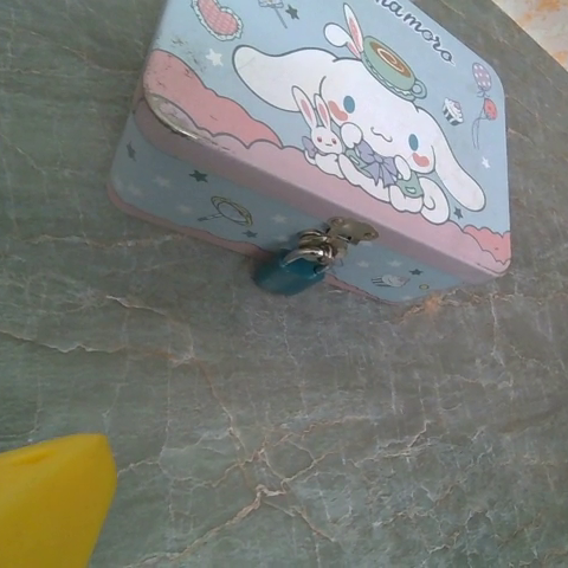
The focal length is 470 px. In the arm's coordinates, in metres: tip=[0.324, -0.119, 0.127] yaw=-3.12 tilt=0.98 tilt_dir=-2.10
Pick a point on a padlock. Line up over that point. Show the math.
Padlock: at (288, 266)
Going straight down, the gripper lands at: (166, 452)
Gap right in the image ≈ 0.038 m
Gap up in the image ≈ 0.078 m
Image right, in the arm's axes = (cos(yaw), sin(yaw)) = (cos(-3.12), sin(-3.12)) = (-1.000, -0.022)
Image up, in the arm's axes = (-sin(yaw), cos(yaw)) = (0.022, -1.000)
Move = gap right × image right + gap up × image up = 0.038 × (-1.000, -0.022) + 0.078 × (0.022, -1.000) = (-0.036, -0.079) m
Goal = tip + move = (0.324, -0.119) + (-0.036, -0.079) = (0.288, -0.198) m
Length of the move = √((-0.036)² + (-0.079)²) = 0.087 m
Already lined up (within 0.02 m)? 0.087 ≥ 0.02, so no
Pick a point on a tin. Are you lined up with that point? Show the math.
Tin: at (321, 130)
Going straight down, the gripper lands at: (166, 452)
Gap right in the image ≈ 0.020 m
Gap up in the image ≈ 0.113 m
Image right, in the arm's axes = (cos(yaw), sin(yaw)) = (cos(-3.12), sin(-3.12)) = (-1.000, -0.022)
Image up, in the arm's axes = (-sin(yaw), cos(yaw)) = (0.022, -1.000)
Move = gap right × image right + gap up × image up = 0.020 × (-1.000, -0.022) + 0.113 × (0.022, -1.000) = (-0.018, -0.113) m
Goal = tip + move = (0.324, -0.119) + (-0.018, -0.113) = (0.306, -0.232) m
Length of the move = √((-0.018)² + (-0.113)²) = 0.114 m
Lined up (within 0.02 m)? 0.114 ≥ 0.02, so no
